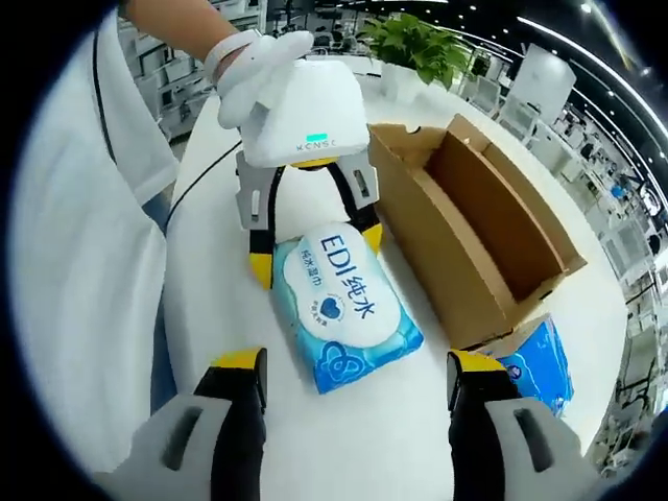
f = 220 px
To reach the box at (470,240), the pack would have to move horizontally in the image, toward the right.
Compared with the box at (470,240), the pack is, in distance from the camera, closer.
